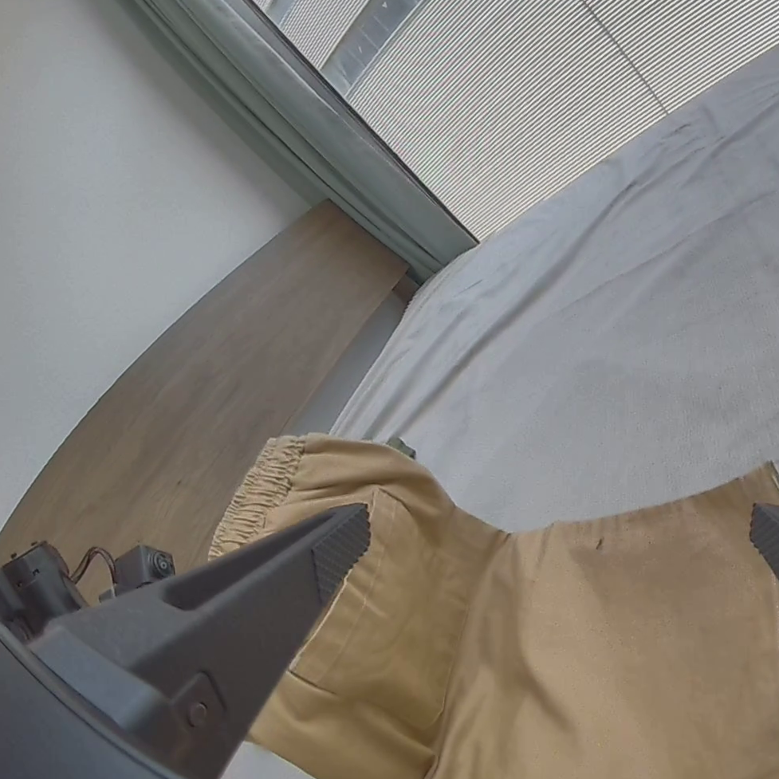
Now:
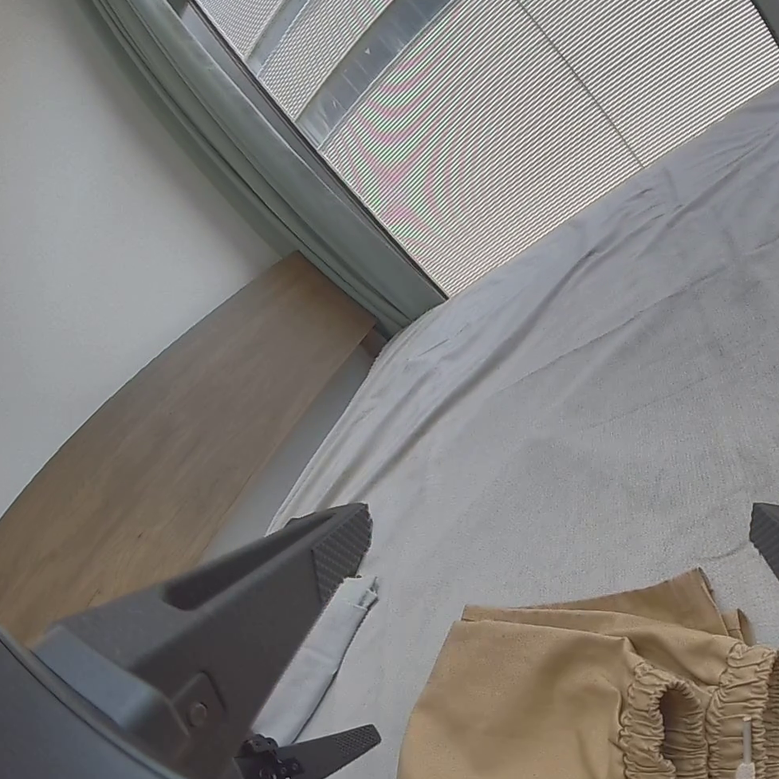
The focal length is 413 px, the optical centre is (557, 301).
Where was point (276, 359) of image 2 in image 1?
[311, 306]
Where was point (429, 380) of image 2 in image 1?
[467, 318]
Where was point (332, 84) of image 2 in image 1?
[351, 39]
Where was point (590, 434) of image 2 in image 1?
[643, 352]
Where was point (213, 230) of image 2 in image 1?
[242, 183]
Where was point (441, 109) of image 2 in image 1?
[470, 52]
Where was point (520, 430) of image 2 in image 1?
[567, 354]
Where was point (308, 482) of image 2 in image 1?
[348, 421]
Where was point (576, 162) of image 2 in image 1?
[610, 102]
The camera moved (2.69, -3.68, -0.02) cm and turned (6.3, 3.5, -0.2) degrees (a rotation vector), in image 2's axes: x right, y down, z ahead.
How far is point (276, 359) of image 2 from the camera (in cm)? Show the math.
In image 1: (311, 306)
Lens distortion: too large to triangulate
Estimated depth ≈ 105.9 cm
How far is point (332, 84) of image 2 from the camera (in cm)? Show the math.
In image 1: (351, 39)
Lens distortion: too large to triangulate
Estimated depth ≈ 115.9 cm
